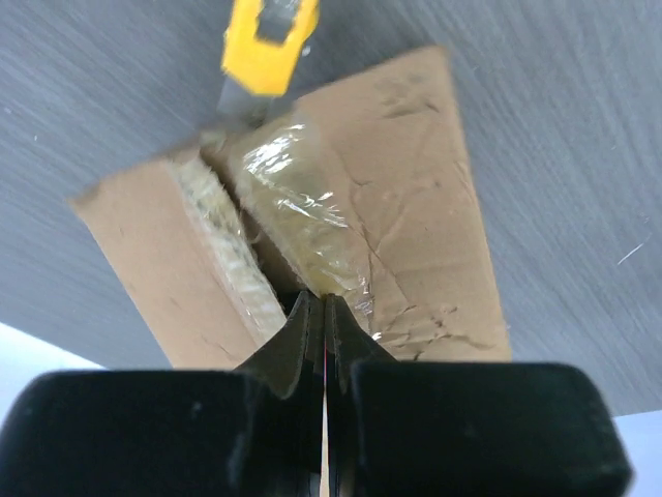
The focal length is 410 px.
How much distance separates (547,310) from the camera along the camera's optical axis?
37.0 centimetres

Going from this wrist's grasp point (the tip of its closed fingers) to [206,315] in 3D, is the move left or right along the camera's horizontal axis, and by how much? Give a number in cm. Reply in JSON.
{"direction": "left", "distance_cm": 5.1}

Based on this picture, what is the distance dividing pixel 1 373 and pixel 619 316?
27.06 inches

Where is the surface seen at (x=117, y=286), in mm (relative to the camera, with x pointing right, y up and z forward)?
(-217, -36, 408)

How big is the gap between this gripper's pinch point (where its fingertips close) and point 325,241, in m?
0.023

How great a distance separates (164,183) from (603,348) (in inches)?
17.50

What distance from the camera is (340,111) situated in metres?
0.138

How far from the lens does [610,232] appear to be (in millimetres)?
295

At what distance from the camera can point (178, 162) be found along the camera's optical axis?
0.139 meters

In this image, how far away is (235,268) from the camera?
159mm

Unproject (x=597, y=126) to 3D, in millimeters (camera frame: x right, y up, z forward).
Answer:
(156, 73, 236)

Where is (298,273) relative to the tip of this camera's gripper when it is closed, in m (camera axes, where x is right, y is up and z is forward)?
(-0.010, 0.009, 0.013)

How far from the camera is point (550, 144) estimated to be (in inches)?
9.75

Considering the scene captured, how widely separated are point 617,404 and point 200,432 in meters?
0.615

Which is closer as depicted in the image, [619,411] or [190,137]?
[190,137]

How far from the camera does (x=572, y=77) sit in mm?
217

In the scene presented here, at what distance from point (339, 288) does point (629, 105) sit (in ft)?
0.656

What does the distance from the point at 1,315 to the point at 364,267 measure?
20.51 inches

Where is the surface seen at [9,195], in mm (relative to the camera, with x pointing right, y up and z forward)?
(-262, 45, 326)

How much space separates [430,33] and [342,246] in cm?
13.0

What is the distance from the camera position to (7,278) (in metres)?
0.416

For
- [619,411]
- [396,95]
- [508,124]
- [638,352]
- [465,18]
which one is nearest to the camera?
[396,95]

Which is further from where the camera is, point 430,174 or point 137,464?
point 430,174

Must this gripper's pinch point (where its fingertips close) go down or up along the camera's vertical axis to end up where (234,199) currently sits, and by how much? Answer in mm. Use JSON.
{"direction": "up", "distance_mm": 37}

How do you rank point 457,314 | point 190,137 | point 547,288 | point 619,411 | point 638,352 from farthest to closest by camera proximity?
point 619,411, point 638,352, point 547,288, point 190,137, point 457,314

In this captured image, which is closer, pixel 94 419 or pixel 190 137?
pixel 94 419

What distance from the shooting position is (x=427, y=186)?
0.481ft
